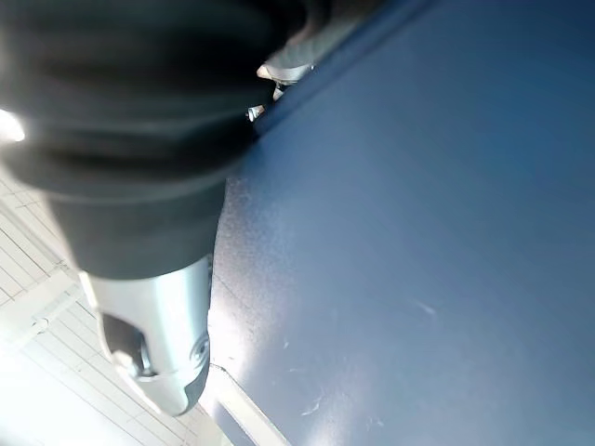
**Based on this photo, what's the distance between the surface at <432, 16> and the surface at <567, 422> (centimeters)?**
13.9

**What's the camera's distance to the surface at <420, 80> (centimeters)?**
5.8

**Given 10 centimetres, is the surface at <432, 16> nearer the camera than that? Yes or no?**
Yes.

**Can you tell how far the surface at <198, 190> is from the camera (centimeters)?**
7.4

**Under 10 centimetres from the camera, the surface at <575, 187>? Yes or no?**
Yes.

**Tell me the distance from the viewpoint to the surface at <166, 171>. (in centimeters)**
6.7

